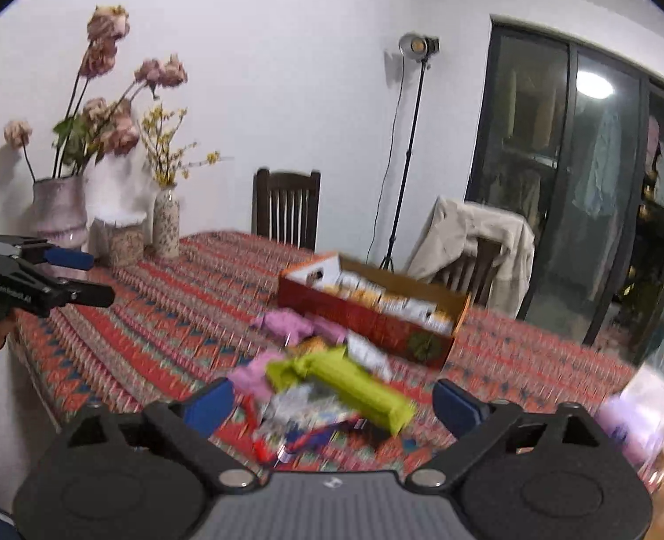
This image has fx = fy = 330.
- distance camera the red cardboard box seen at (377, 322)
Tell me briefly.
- Close to 51.0 cm.
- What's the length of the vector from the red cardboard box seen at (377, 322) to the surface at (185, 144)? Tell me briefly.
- It comes to 76.2 cm.
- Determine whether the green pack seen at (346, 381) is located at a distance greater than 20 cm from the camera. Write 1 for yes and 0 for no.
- 1
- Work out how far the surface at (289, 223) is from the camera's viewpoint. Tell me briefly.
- Its depth is about 136.9 cm.
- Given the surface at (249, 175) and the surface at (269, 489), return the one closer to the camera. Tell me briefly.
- Should be the surface at (269, 489).
